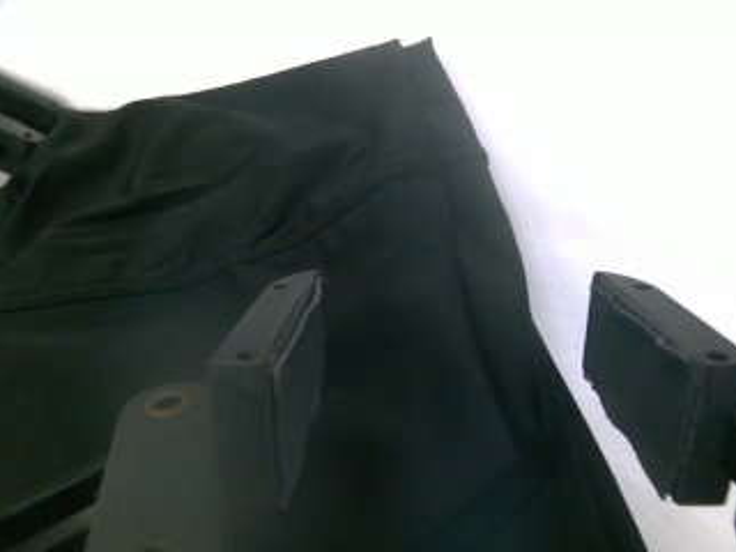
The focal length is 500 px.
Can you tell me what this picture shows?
A close-up view past two dark gripper fingers shows a piece of black fabric with a visible seam lying on a bright white surface.
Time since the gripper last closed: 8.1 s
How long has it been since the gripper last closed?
8.1 seconds
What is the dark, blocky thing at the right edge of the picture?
It looks like one of the gripper's padded fingers.
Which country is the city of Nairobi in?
Nairobi is in Kenya.
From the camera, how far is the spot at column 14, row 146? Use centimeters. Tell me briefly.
23.2 cm from the camera.
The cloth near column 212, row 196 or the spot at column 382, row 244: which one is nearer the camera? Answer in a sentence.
That's the spot at column 382, row 244.
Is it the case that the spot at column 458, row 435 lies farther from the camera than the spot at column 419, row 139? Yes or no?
No.
